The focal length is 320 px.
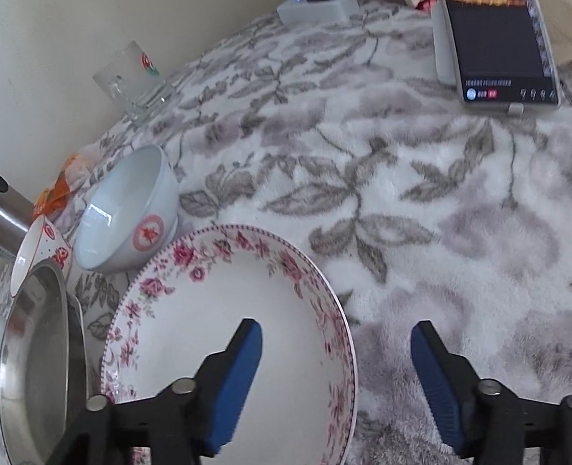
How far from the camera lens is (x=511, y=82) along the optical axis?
0.494ft

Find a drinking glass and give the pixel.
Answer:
[133,81]

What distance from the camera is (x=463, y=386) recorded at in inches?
2.65

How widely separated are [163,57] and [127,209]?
39.5cm

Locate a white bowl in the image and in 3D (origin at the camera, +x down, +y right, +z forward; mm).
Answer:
(128, 215), at (-16, -142, 257)

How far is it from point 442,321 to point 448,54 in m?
0.179

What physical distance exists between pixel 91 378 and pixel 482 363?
264 millimetres

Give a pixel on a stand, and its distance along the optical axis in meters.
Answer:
[444, 56], 0.176 meters

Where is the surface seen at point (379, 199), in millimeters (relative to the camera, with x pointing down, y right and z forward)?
(-20, 54, 178)

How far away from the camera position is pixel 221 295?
0.635 feet

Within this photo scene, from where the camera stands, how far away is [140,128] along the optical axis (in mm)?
420

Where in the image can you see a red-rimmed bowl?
(42, 251)

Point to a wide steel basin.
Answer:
(42, 367)

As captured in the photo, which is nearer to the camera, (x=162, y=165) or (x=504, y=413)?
(x=504, y=413)

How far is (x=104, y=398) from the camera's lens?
6.9 centimetres

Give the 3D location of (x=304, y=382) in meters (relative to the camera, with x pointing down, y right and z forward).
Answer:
(0.074, 0.007, 0.144)

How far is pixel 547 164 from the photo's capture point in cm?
13.7

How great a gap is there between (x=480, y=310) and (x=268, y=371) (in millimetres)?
112

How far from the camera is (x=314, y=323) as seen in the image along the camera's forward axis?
0.500 feet

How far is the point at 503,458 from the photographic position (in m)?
0.040

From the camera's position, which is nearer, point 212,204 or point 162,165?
point 162,165

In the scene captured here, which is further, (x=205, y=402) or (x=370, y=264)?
(x=370, y=264)
